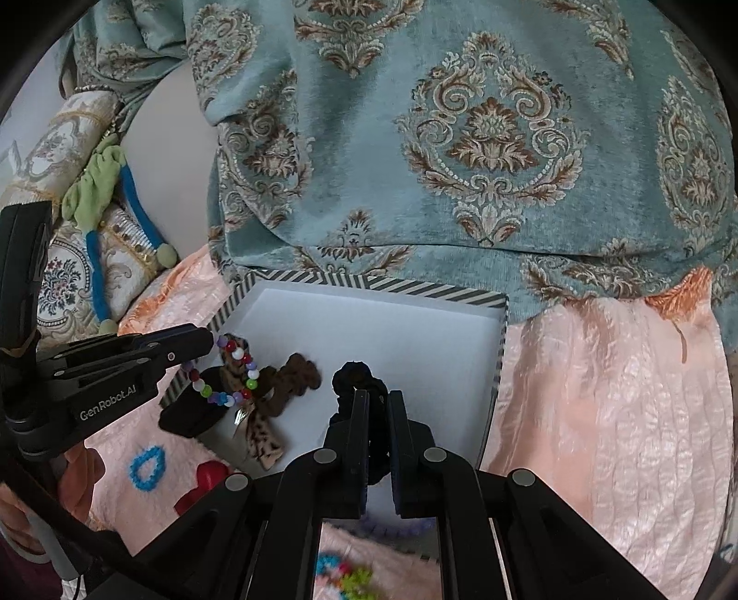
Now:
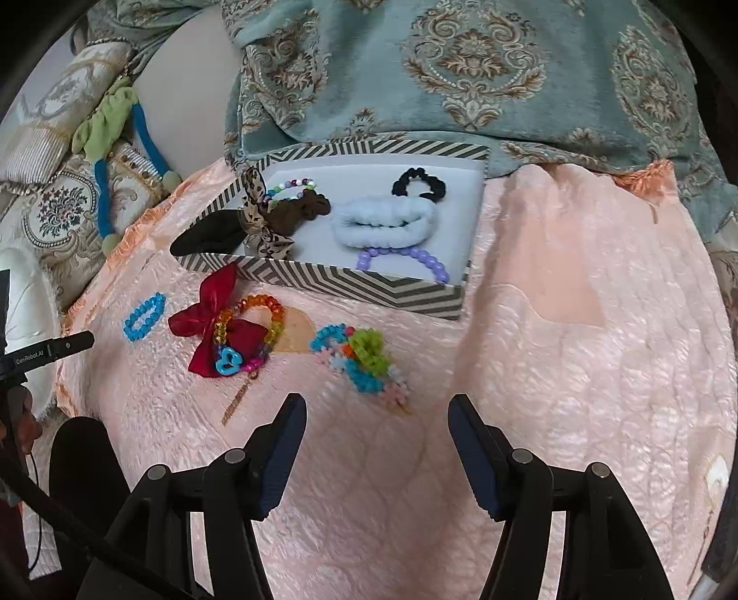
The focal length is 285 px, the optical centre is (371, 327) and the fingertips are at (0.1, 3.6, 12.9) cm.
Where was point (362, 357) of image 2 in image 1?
[353, 590]
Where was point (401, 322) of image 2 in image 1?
[391, 557]
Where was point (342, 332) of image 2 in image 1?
[336, 564]
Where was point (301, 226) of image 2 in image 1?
[289, 403]
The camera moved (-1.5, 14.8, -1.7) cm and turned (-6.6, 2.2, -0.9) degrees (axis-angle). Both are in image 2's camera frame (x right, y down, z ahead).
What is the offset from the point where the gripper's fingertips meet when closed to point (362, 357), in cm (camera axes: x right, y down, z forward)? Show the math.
In image 1: (353, 590)
Lens distortion: too large to triangulate
Depth ≈ 16.2 cm
Right of the camera = (x - centre x) × depth / focal length = (362 - 371) × 16.2 / 285 = -0.5 cm
Down from the camera = (y - centre y) × depth / focal length = (357 - 327) × 16.2 / 285 = 1.7 cm
From the fingertips = (right, down, depth) - fingertips = (-0.5, 1.7, 16.2) - (0.1, 3.6, 12.9) = (-0.6, -1.9, 3.3) cm
Between the fingers? no
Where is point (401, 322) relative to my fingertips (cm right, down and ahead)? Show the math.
In image 1: (391, 557)
Lens distortion: too large to triangulate
Depth ≈ 19.1 cm
Right of the camera = (x - centre x) × depth / focal length = (401 - 371) × 19.1 / 285 = 2.0 cm
Down from the camera = (y - centre y) × depth / focal length = (322 - 327) × 19.1 / 285 = -0.3 cm
From the fingertips = (right, down, depth) - fingertips = (2.0, -0.3, 19.1) - (0.1, 3.6, 12.9) = (1.9, -3.9, 6.2) cm
Between the fingers? no
